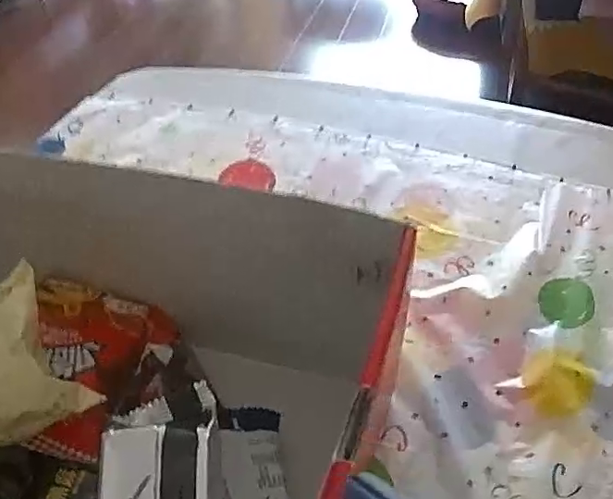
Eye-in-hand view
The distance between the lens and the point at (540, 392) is 350 mm.
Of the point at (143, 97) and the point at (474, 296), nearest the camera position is the point at (474, 296).
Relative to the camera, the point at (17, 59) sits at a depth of 2425 mm.
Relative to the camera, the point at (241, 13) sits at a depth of 2689 mm.
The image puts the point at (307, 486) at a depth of 303 mm.
